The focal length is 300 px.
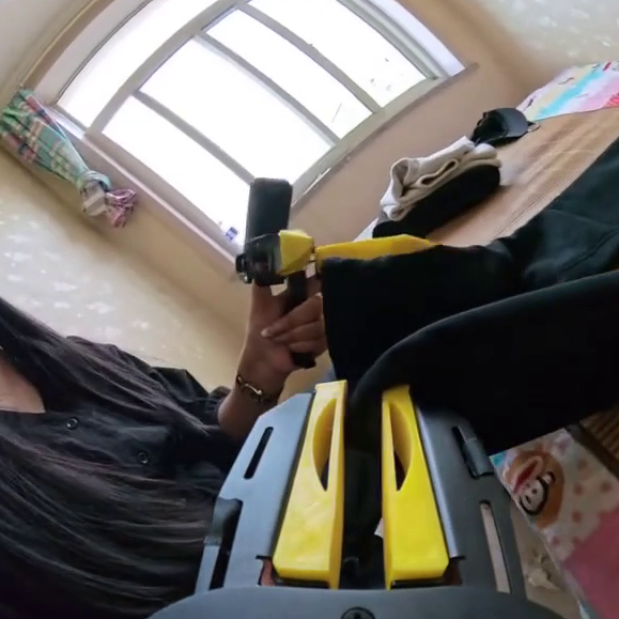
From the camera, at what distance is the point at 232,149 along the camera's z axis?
5.280 feet

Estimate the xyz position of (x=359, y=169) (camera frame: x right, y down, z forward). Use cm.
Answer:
(23.3, -73.1, 148.7)

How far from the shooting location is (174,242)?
1.564 metres

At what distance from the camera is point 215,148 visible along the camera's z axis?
159.1 centimetres

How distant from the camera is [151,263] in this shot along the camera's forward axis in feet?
5.166

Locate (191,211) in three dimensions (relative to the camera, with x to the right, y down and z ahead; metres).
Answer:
(-0.658, -0.573, 1.635)

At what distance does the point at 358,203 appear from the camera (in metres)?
1.531

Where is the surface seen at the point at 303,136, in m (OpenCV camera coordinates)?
(-0.061, -0.986, 1.607)

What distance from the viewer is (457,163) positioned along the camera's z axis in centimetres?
57.9

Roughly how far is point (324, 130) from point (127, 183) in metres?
1.076

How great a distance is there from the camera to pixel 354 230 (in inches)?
61.85

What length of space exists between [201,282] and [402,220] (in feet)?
4.107

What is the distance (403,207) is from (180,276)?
52.11 inches

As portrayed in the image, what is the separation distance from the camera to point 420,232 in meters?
0.690

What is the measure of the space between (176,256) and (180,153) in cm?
61.2

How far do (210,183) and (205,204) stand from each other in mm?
124

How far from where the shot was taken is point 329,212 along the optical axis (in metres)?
1.549
